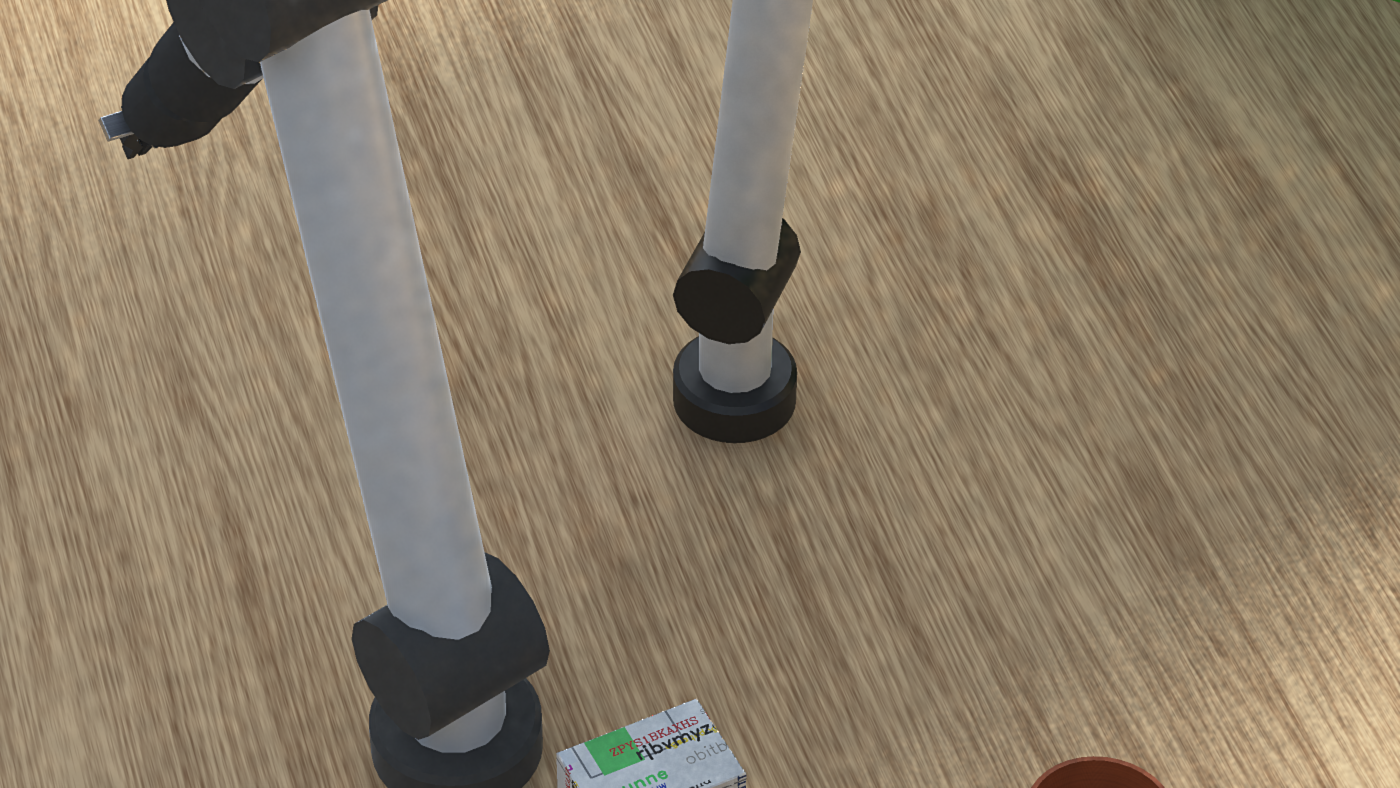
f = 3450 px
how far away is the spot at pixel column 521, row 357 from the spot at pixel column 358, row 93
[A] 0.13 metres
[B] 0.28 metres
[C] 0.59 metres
C
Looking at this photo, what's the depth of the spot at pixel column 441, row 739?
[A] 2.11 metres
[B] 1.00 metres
A
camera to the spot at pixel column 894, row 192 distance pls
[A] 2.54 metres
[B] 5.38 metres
A
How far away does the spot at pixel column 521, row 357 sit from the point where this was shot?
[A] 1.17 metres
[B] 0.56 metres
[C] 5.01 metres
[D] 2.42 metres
D
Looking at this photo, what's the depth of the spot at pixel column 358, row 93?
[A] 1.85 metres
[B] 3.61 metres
A
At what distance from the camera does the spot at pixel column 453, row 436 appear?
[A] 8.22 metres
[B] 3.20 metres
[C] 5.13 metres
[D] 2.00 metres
D
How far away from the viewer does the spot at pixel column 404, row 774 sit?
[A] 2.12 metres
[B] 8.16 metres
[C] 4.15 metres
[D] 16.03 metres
A
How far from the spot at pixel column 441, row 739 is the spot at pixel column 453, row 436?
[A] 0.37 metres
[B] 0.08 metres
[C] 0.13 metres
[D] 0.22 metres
D
